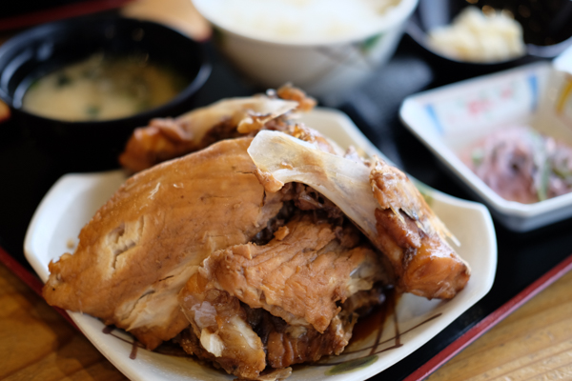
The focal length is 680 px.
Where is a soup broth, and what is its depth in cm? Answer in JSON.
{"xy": [102, 89], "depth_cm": 40.4}
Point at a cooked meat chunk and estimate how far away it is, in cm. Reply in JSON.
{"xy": [162, 239], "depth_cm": 25.7}
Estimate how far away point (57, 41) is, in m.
0.406
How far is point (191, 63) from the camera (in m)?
0.397
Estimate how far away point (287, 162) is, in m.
0.255
